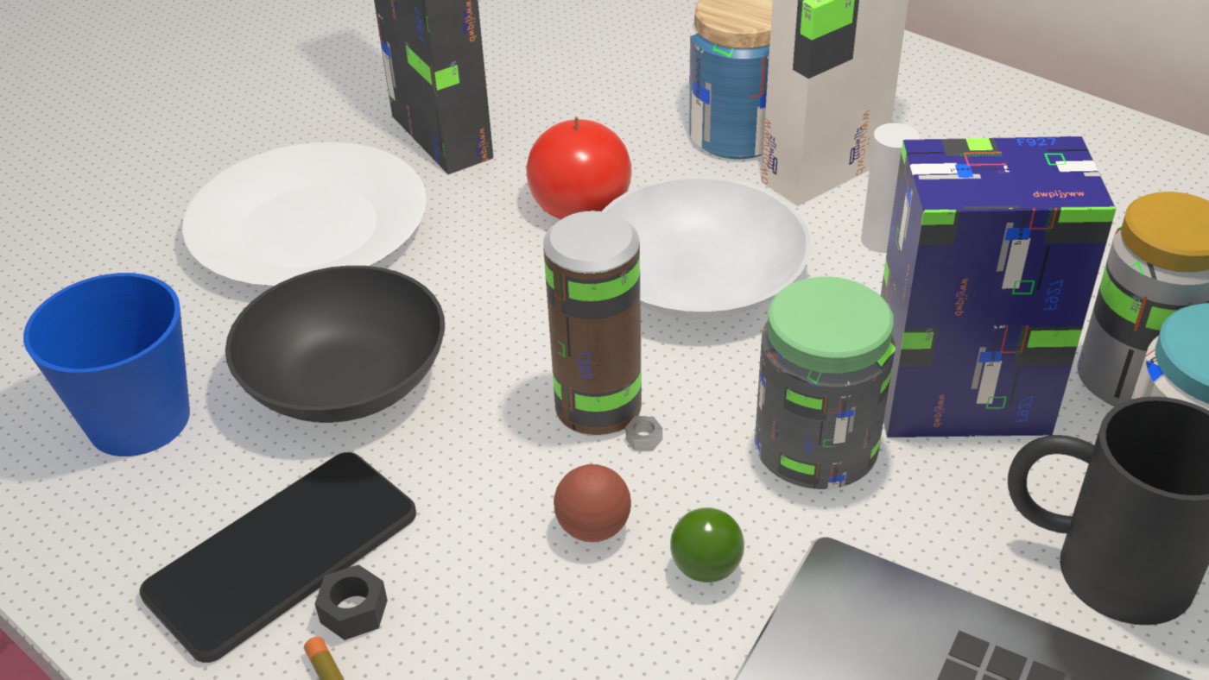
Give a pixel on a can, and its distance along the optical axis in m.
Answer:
(594, 321), 0.733 m

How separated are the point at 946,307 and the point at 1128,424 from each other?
0.363 feet

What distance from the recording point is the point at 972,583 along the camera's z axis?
71.0 centimetres

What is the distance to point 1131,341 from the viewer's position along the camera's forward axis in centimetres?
76.4

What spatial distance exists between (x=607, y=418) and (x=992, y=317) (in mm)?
226

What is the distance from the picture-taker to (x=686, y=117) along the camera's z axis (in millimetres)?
1059

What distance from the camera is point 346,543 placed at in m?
0.732

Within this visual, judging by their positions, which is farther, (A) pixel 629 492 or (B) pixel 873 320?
(A) pixel 629 492

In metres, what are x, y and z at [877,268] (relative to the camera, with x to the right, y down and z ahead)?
(0.187, -0.049, 0.910)

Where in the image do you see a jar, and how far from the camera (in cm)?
(729,76), 96.1 cm

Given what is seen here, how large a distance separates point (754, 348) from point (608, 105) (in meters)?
0.310

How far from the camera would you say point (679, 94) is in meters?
1.086

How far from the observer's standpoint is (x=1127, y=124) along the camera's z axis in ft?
3.393

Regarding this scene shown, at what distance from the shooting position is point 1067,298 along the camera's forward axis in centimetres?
71.7

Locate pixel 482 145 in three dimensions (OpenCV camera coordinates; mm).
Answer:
(-93, -148, 1010)

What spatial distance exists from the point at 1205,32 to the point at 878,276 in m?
0.366

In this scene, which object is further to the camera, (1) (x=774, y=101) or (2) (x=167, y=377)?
(1) (x=774, y=101)

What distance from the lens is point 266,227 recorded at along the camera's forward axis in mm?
959
